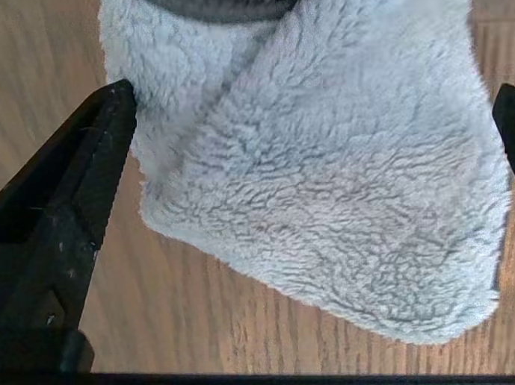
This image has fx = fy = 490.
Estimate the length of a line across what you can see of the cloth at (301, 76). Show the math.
Actual size ≈ 9.8 cm
Endpoints: (106, 56), (488, 96)
Size in pixels = √((488 - 106)² + (96 - 56)²) = 384 px
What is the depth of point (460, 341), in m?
0.19
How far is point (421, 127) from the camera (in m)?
0.12
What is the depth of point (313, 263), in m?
0.13
